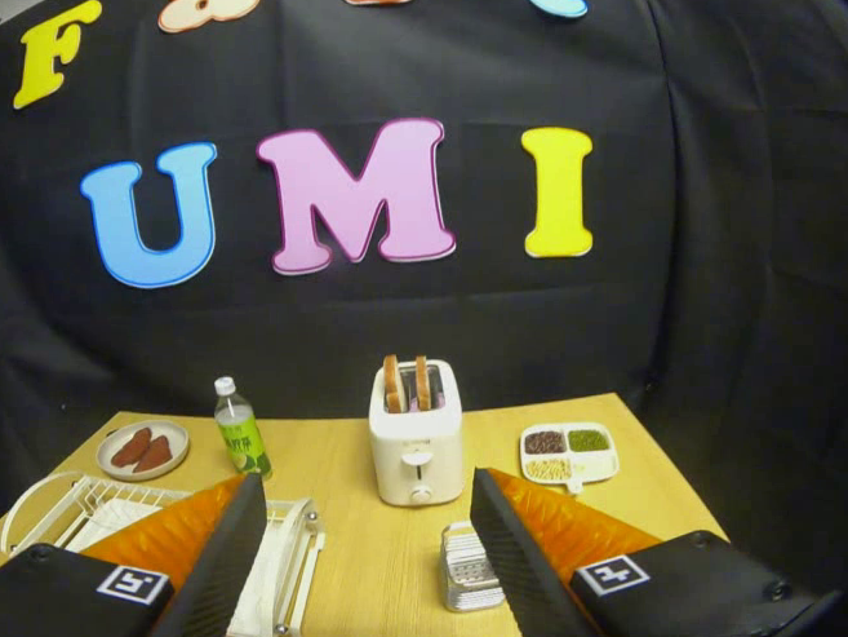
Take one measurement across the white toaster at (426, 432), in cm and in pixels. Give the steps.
True span ≈ 11.6 cm
Edge pixels: (370, 438), (461, 429)
Apparent span = √((461 − 370)² + (438 − 429)²) = 91 px
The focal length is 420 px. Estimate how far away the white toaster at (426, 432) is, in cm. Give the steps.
Distance from the camera = focal length × true span / apparent span = 420 × 11.6 / 91 = 53.5 cm
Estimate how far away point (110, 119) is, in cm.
70.1
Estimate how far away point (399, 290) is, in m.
0.821
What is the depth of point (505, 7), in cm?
62.1
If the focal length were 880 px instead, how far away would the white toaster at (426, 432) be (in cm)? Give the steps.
Distance from the camera = focal length × true span / apparent span = 880 × 11.6 / 91 = 112.2 cm
